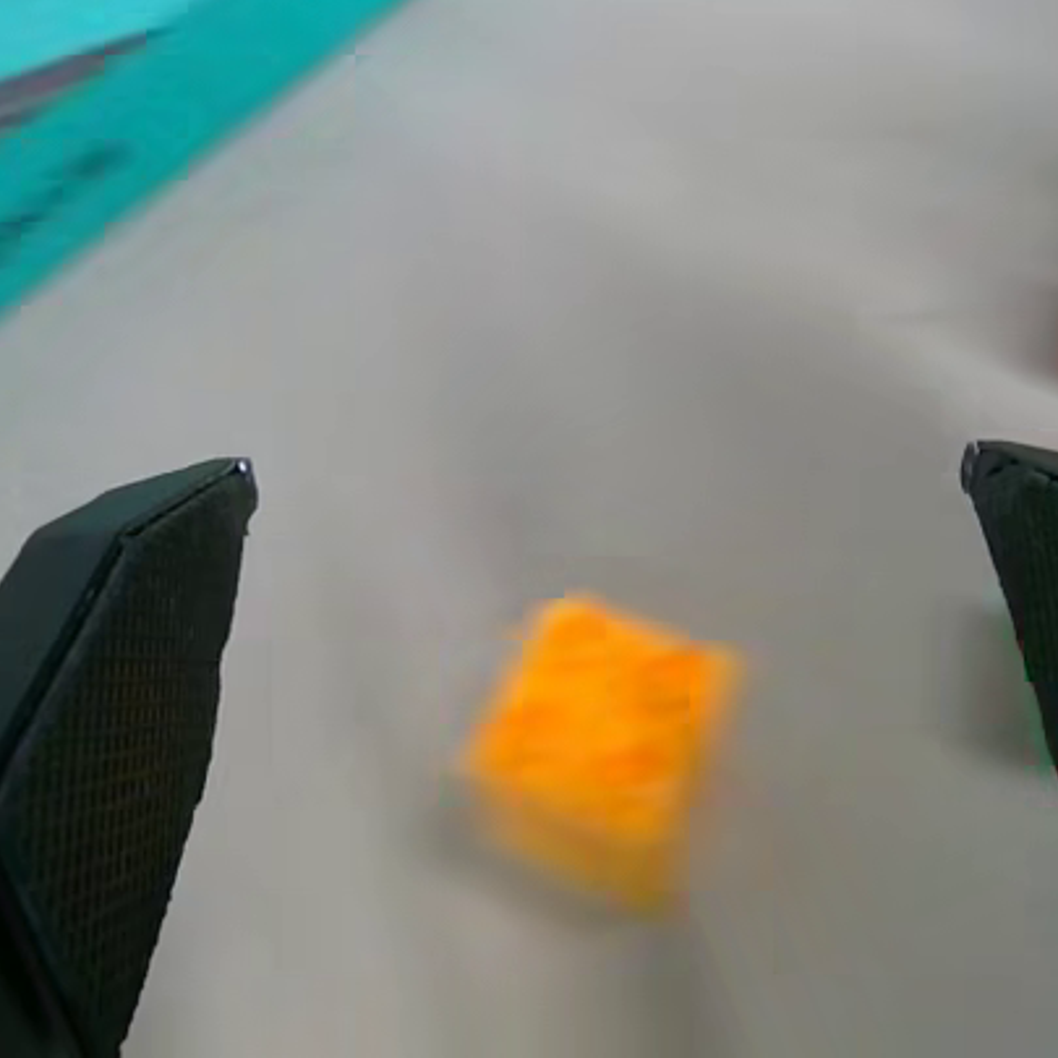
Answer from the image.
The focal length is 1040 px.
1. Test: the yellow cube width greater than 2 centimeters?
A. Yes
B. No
A. Yes
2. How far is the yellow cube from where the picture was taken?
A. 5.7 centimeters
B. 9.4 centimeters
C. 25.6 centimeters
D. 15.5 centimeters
D. 15.5 centimeters
